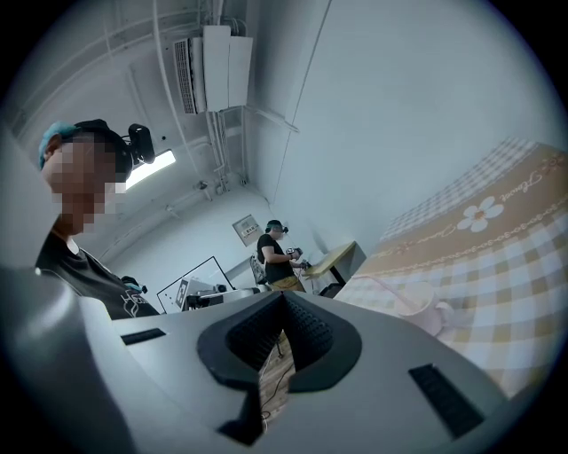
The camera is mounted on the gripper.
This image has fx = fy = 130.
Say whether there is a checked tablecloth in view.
Yes, there is.
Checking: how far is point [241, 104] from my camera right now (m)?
1.22 metres
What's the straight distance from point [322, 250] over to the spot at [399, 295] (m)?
1.80 metres
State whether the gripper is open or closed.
The gripper is open, with a gap between its jaws.
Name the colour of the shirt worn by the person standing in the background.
The shirt is black.
